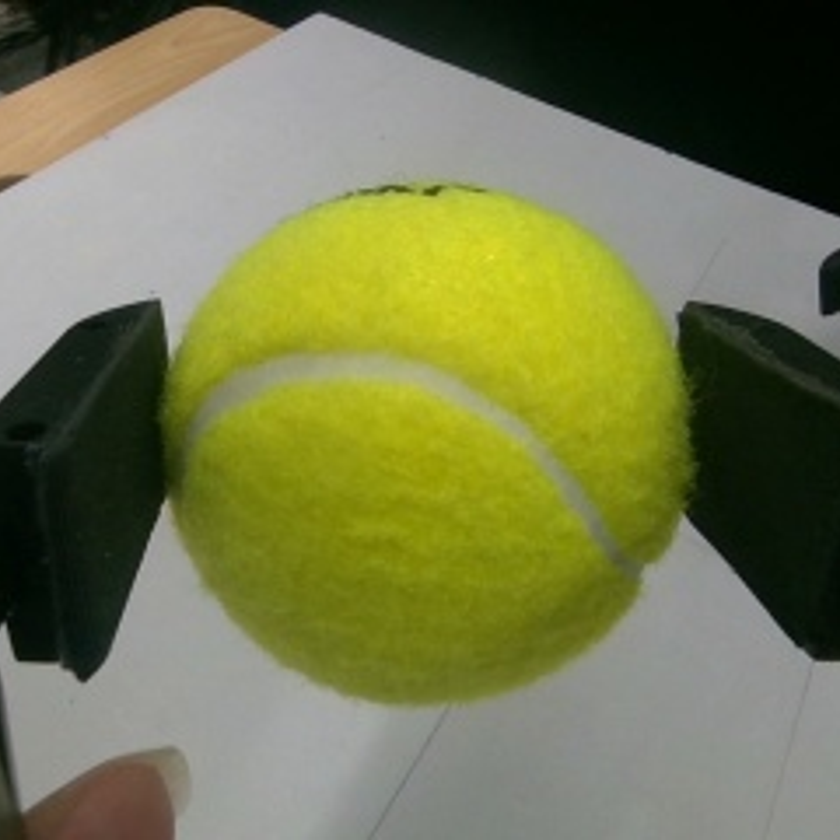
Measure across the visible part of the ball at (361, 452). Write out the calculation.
Actual span: about 5.4 cm
Endpoints: (173, 478), (686, 408)
Span in pixels = sqrt((686 - 173)^2 + (478 - 408)^2) = 518 px
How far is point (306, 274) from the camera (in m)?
0.072
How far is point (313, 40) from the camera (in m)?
0.491
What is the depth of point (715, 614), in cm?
25.6
